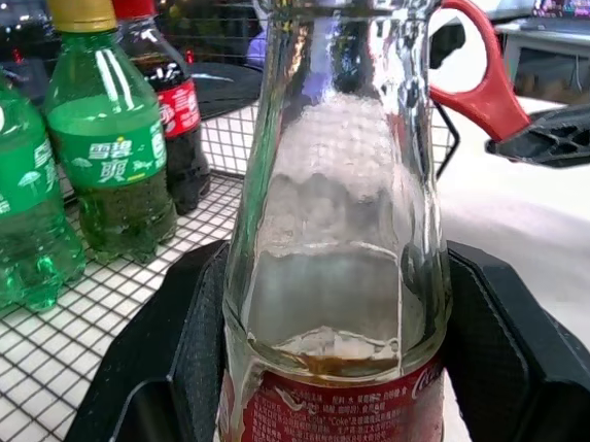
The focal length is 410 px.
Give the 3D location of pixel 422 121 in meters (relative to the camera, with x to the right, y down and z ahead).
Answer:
(0.024, -0.019, 0.078)

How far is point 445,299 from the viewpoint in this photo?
7.7 centimetres

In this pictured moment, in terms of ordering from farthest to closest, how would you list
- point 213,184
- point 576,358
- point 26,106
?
point 213,184
point 26,106
point 576,358

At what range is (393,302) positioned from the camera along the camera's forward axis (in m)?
0.071

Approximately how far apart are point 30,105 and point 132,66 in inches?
2.32

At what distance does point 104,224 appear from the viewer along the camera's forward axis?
260mm

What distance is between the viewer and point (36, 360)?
0.213 meters

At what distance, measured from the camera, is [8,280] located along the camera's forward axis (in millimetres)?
224

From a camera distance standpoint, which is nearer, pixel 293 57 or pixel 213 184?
pixel 293 57

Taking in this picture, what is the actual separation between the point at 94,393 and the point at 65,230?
0.714 feet

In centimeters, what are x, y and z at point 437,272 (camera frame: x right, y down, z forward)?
(2.6, 0.9, 7.5)

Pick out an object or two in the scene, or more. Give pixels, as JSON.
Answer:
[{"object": "bottle", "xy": [334, 284]}]

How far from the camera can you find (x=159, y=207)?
0.272 m

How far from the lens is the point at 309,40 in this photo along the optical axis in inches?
2.81

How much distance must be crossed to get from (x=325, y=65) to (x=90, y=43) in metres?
0.199

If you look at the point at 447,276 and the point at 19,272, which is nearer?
the point at 447,276

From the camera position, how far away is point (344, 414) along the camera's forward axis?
71 millimetres

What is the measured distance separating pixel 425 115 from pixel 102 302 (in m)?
0.236
